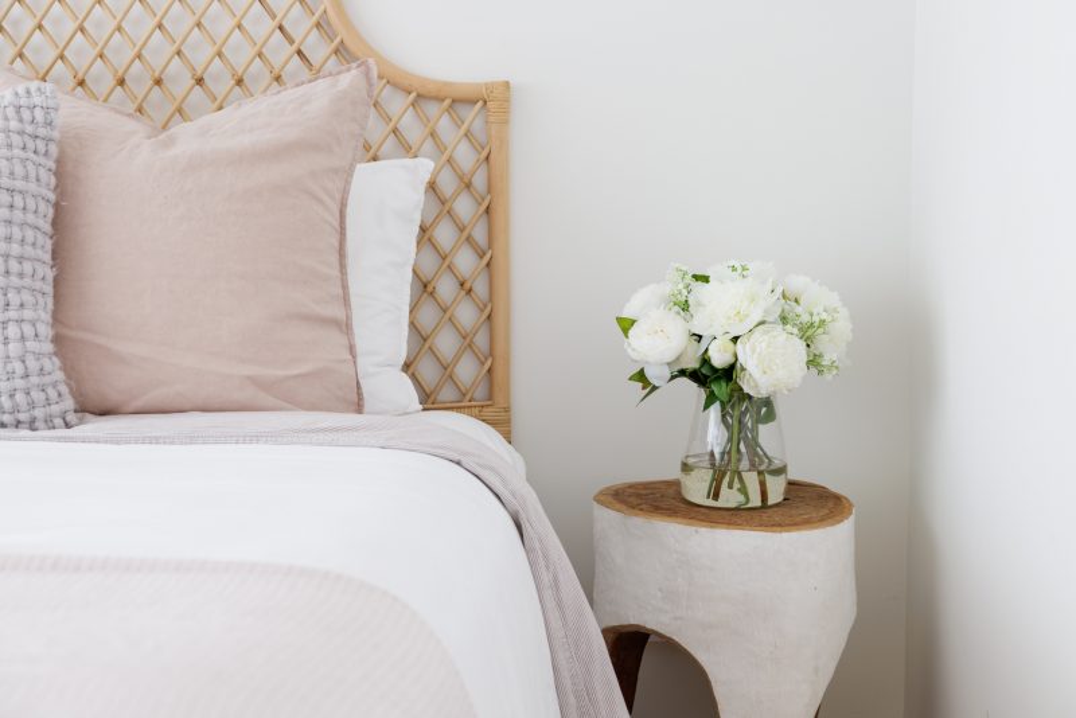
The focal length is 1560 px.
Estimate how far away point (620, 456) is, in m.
2.89
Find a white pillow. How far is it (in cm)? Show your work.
Location: (385, 276)
Endpoints: (382, 413), (388, 160)
Size in pixels = sqrt((388 - 382)^2 + (413 - 160)^2) = 253 px
True size ≈ 42.5 cm
Depth = focal length * true size / size in pixels = 1560 * 42.5 / 253 = 262.1 cm
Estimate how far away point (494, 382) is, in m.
2.86
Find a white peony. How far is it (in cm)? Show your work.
Location: (732, 307)
Endpoints: (692, 315), (779, 296)
Size in pixels = sqrt((779 - 692)^2 + (315 - 296)^2) = 89 px
True size ≈ 13.8 cm
Depth = focal length * true size / size in pixels = 1560 * 13.8 / 89 = 241.9 cm
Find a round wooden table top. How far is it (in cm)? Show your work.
Location: (770, 519)
Endpoints: (595, 500), (850, 514)
Size in pixels = sqrt((850 - 595)^2 + (514 - 500)^2) = 255 px
True size ≈ 40.6 cm
Depth = focal length * true size / size in pixels = 1560 * 40.6 / 255 = 248.4 cm
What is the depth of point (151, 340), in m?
2.38
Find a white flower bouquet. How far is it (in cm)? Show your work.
Location: (735, 363)
Endpoints: (735, 261), (735, 506)
Size in pixels = 506 - 261 = 245 px
True size ≈ 38.7 cm
Depth = focal length * true size / size in pixels = 1560 * 38.7 / 245 = 246.4 cm
